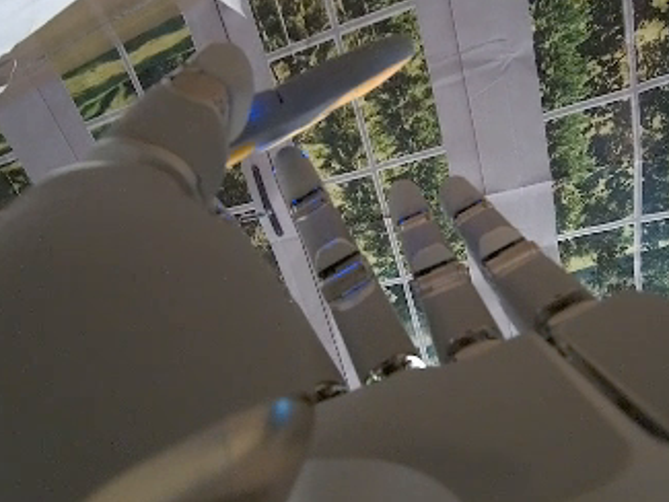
Which has the lower depth value, pixel <33, 130> or pixel <445, 21>?
Pretty sure it's pixel <445, 21>.
Which has the lower depth value, pixel <493, 120> or pixel <118, 19>?
Pretty sure it's pixel <118, 19>.
Could you estimate how far pixel <112, 81> is from the camera?
Close to 742 millimetres.
Compute the depth of pixel <412, 159> in camera coordinates.
I'd say 736 millimetres.
Tell me how far into the scene pixel <394, 268> sits, measured from the camera.
It's roughly 820 millimetres from the lens.
